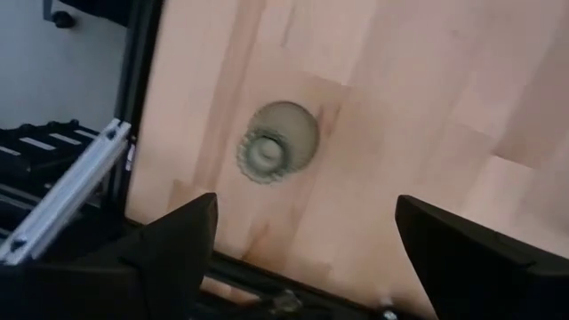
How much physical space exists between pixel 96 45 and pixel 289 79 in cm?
121.0

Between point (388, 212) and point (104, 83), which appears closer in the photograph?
point (388, 212)

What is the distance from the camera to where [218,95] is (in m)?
0.282

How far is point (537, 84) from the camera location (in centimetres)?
24.1

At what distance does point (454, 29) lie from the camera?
0.791 feet

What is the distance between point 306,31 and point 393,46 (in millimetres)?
78

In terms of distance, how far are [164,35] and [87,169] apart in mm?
148

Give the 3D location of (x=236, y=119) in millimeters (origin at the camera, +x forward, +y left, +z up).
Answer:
(284, 45, 39)

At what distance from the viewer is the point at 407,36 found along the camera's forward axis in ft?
0.811

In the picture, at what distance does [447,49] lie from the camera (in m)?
0.245

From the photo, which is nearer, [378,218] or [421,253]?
[421,253]

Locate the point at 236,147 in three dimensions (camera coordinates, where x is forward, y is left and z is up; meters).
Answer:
(0.290, 0.047, 0.012)

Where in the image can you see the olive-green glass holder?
[277,141]

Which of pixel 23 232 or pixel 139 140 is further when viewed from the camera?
pixel 139 140

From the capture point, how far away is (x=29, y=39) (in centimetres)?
117.9

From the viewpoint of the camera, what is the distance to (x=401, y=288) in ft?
0.976

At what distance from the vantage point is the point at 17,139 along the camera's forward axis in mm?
389

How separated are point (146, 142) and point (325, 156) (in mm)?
188
